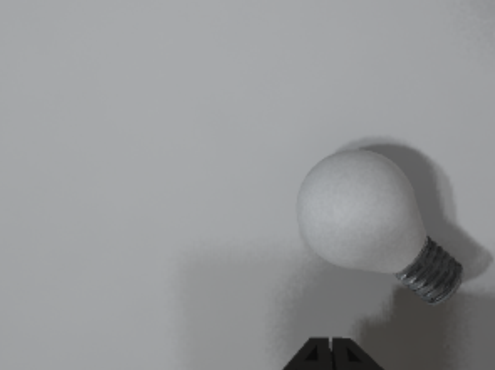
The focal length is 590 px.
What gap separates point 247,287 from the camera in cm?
15.1

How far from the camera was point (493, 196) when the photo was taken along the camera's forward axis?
13.5cm

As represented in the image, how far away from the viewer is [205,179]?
0.144 meters

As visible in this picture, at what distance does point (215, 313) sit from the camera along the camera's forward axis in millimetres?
155

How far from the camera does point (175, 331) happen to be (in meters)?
0.158

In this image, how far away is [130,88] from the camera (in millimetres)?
139
